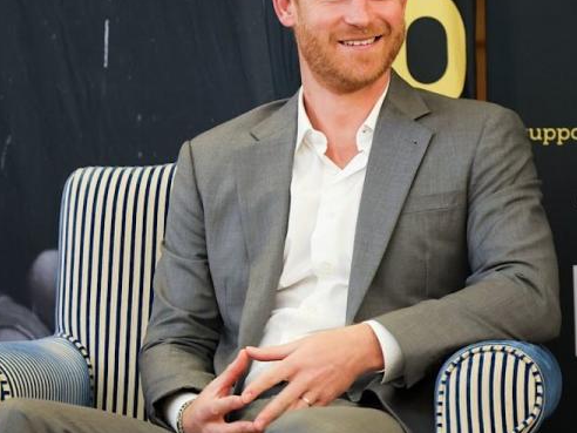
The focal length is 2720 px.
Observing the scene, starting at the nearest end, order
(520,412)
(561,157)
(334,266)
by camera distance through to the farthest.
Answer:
1. (520,412)
2. (334,266)
3. (561,157)

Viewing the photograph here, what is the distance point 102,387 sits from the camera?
6225 millimetres

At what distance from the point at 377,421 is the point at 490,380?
0.23 m

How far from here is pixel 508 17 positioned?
7.33 metres

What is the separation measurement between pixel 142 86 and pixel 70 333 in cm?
151

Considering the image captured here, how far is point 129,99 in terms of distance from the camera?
25.2ft

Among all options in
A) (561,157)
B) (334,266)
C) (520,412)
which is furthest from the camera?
(561,157)

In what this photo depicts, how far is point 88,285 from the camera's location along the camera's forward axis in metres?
6.36

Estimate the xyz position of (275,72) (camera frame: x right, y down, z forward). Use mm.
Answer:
(-38, -403, 7592)

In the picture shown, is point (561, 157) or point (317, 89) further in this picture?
point (561, 157)

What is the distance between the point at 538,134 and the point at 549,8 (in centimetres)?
34

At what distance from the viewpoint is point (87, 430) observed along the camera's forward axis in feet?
16.0

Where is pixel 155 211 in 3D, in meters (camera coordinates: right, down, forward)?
(-0.32, -0.01, 6.47)

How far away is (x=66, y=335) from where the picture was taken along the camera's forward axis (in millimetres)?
6315

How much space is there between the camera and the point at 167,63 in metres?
7.65

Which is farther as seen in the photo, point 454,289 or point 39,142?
point 39,142

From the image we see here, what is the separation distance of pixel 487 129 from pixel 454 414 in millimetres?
1073

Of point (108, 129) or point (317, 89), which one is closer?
point (317, 89)

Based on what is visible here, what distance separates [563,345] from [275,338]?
1.97 meters

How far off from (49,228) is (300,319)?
2.39 metres

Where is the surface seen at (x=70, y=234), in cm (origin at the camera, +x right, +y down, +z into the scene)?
(-52, 4, 648)

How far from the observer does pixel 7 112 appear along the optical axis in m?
7.72

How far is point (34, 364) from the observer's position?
18.3 ft
